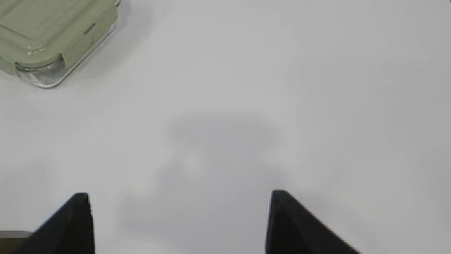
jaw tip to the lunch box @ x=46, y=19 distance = 13.6 inches.
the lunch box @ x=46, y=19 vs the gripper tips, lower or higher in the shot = Higher.
